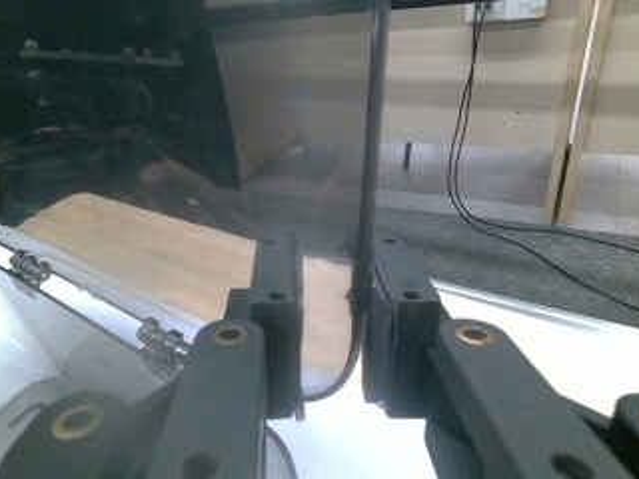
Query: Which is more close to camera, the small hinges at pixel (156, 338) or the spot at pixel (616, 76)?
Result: the small hinges at pixel (156, 338)
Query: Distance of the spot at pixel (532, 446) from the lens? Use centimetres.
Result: 5.1 centimetres
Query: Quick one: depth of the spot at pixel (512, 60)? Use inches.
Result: 43.3 inches
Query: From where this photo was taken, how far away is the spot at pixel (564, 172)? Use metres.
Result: 1.233 metres
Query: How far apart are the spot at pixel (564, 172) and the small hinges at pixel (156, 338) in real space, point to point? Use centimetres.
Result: 133.2 centimetres
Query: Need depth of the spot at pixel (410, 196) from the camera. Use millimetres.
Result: 1586 millimetres
